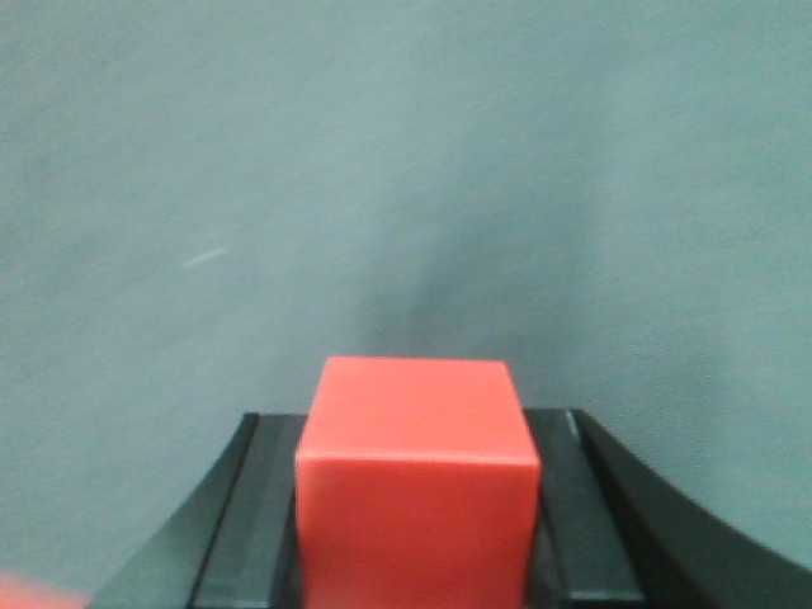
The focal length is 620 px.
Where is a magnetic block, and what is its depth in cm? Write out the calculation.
Pixel: (419, 463)
Edges: (296, 482), (538, 482)
Apparent size = 538 - 296 = 242 px
True size ≈ 3.4 cm
Depth = focal length × true size / apparent size = 620 × 3.4 / 242 = 8.7 cm
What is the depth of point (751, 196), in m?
0.279
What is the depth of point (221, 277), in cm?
27.6
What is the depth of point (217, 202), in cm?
28.5
